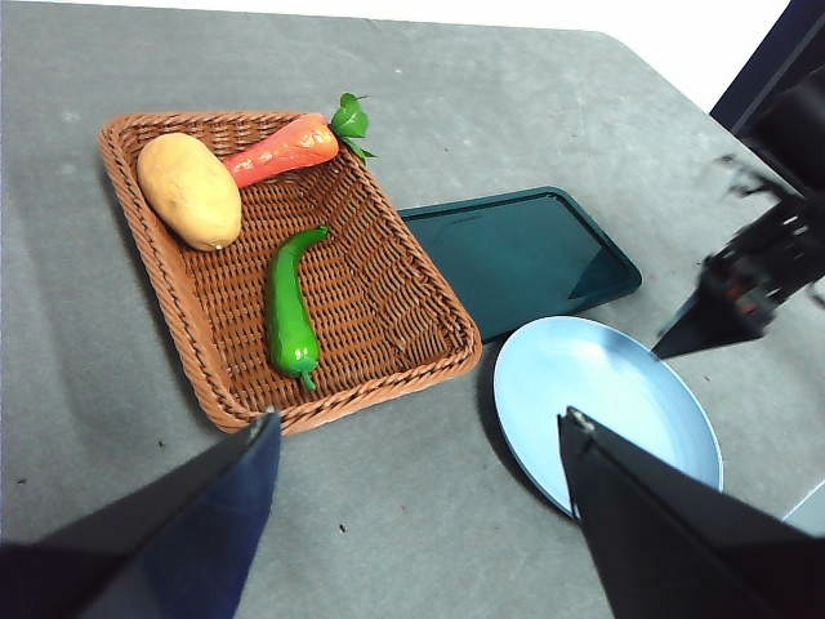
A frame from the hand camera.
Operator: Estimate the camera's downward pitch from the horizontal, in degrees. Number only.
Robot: 46
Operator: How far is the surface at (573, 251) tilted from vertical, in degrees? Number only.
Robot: 90
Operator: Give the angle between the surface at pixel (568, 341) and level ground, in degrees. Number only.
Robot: 37
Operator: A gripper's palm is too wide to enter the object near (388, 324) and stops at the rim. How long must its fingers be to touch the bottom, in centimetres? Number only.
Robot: 5.2
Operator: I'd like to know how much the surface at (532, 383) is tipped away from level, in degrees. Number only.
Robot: 5
